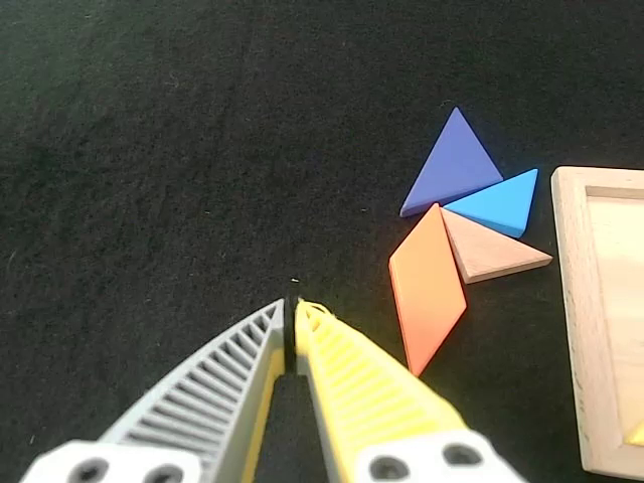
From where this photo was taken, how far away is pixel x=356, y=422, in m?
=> The camera is 0.087 meters from pixel x=356, y=422.
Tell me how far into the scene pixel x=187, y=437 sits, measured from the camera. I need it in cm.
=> The camera is 8.1 centimeters from pixel x=187, y=437.
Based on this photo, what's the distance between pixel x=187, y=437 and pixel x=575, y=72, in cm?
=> About 24.5 centimeters, straight-line.
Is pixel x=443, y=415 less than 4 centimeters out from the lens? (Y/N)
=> N
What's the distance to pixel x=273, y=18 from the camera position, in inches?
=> Somewhere near 10.7 inches.
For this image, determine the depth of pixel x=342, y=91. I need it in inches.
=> About 9.4 inches.
